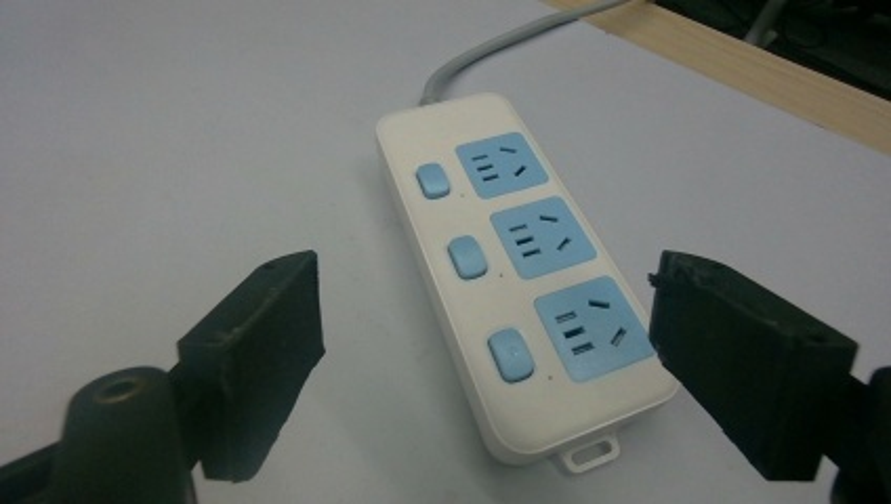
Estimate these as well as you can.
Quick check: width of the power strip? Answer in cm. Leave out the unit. 7.2
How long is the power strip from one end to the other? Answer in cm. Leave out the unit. 17.4
